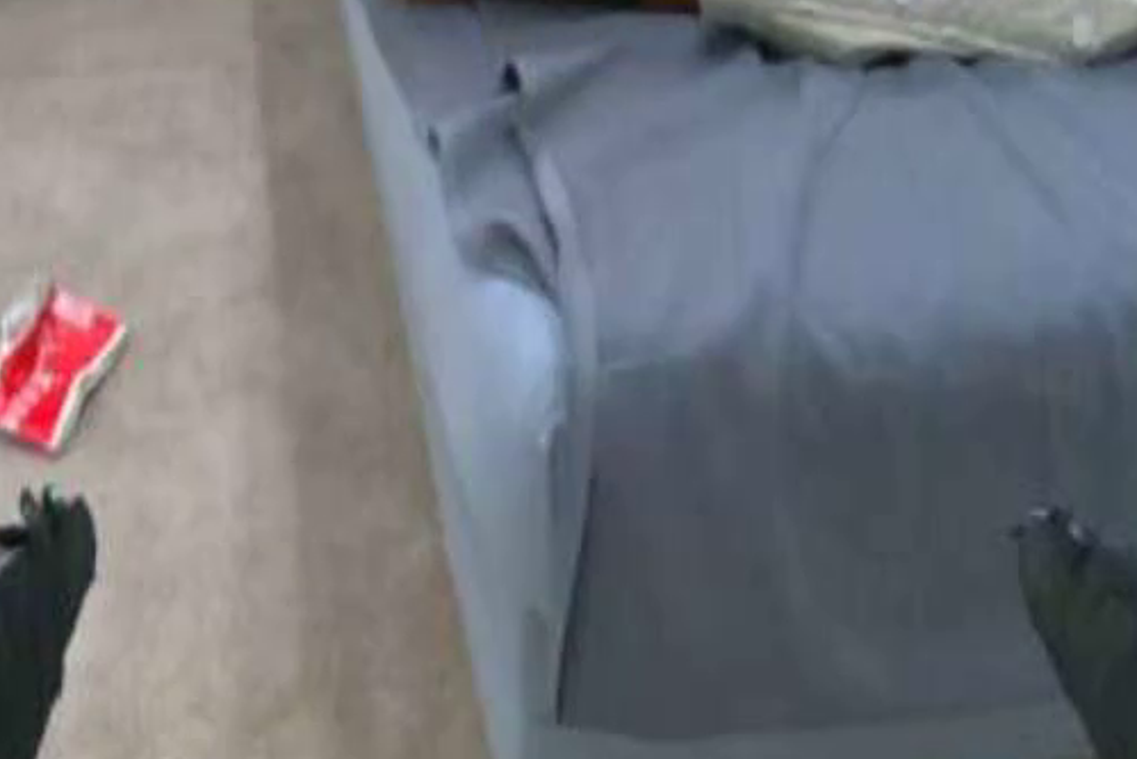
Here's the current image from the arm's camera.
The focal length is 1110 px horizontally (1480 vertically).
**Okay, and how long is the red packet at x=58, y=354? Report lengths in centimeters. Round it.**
The physical length of the red packet at x=58, y=354 comes to roughly 15 centimeters.

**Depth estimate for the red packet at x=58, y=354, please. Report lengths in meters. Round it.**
Along the camera's viewing axis, the red packet at x=58, y=354 is 1.04 meters out.

